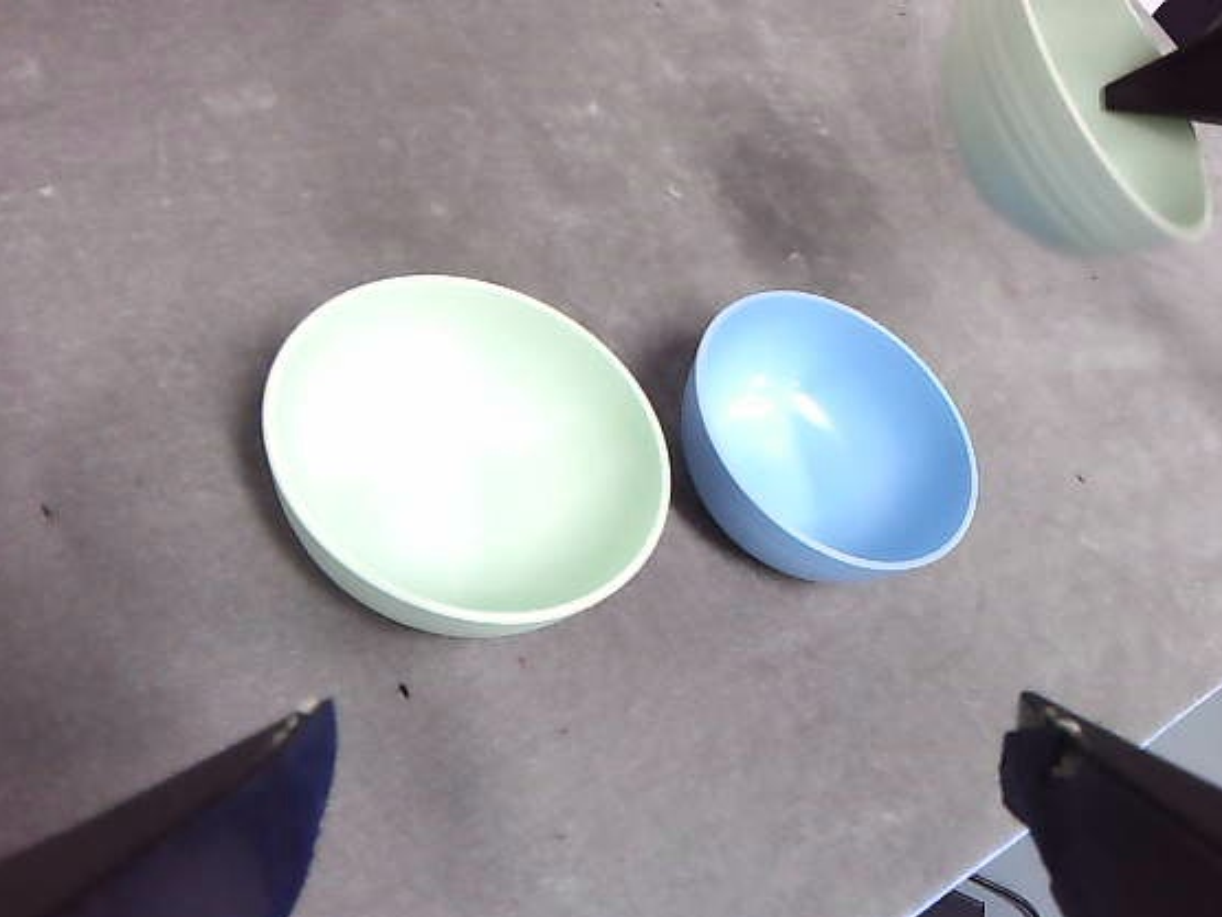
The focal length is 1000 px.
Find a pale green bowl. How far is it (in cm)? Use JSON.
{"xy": [467, 449], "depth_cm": 38.5}
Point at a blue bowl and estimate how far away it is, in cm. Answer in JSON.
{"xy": [827, 445], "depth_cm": 47.2}
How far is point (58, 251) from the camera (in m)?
0.363
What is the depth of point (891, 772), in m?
0.410
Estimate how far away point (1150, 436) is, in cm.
61.4
